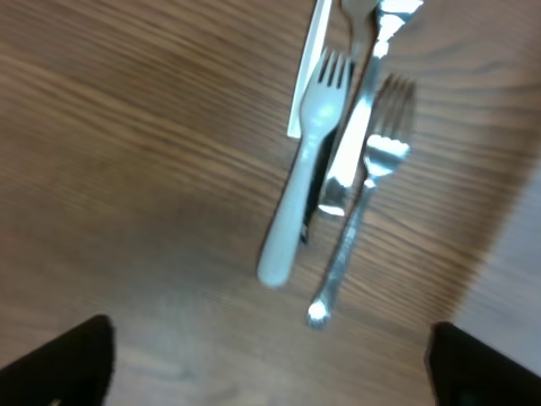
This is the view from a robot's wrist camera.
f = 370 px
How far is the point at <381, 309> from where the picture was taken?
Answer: approx. 26.4 centimetres
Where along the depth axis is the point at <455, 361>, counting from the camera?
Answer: approx. 8.1 centimetres
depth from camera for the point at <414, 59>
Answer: approx. 23.4 centimetres
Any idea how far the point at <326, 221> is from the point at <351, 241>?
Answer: approx. 2.3 centimetres
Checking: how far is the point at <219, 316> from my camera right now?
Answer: approx. 26.1 centimetres
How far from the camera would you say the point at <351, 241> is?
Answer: approx. 25.3 centimetres
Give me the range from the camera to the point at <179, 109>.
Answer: approx. 23.5 centimetres
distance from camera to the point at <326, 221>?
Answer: approx. 25.1 centimetres
